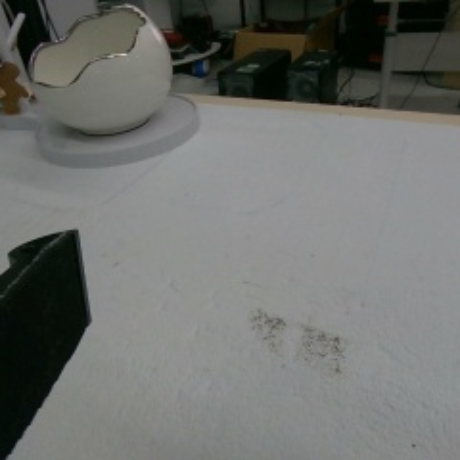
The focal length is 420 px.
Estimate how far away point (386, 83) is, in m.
1.71
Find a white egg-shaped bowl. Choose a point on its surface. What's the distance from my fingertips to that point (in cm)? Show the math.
Where the fingertips would meet: at (270, 253), depth: about 11.2 cm
White egg-shaped bowl: at (100, 71), depth: about 34.5 cm
Forward = object depth - fingertip depth = 34.5 - 11.2 = 23.3 cm
Right of the fingertips: about -12.2 cm
Down from the fingertips: about -13.7 cm
Straight-line distance = sqrt(forward^2 + right^2 + down^2) = sqrt(23.3^2 + (-12.2)^2 + (-13.7)^2) = 29.7 cm
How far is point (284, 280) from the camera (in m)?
0.24
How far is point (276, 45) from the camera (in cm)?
246.6
